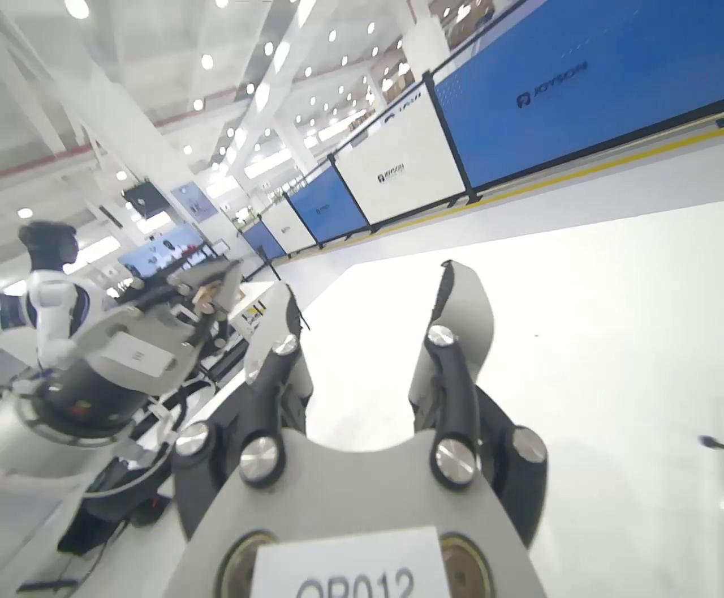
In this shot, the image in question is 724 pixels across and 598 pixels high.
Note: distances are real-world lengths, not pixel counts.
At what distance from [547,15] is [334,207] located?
2.443 m

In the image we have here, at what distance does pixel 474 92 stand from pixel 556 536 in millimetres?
2408

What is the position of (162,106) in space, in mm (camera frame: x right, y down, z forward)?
(-3496, -3060, 4337)

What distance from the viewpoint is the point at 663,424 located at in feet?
0.563

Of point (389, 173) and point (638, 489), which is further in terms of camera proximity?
point (389, 173)

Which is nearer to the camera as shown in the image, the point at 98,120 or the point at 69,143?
the point at 98,120

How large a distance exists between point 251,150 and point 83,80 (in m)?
2.747

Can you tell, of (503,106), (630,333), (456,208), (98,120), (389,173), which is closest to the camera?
(630,333)

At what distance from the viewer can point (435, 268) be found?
0.510 meters

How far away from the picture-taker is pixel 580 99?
1561 millimetres

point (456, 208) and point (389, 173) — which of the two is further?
point (389, 173)

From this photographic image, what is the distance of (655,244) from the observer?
0.285 meters

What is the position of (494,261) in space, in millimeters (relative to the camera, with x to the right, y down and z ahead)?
(213, -39, 427)

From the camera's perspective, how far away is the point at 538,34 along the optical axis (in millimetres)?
1504

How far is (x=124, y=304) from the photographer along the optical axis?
0.612ft

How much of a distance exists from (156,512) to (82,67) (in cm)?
460.6

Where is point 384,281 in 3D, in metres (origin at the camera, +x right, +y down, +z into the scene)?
(0.045, -0.009, 0.583)

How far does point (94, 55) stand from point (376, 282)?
524.4 centimetres

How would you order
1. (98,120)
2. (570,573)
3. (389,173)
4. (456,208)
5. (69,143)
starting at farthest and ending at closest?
(69,143) → (98,120) → (389,173) → (456,208) → (570,573)

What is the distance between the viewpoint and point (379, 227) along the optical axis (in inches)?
122.39

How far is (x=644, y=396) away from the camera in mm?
189

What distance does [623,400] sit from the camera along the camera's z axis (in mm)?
194
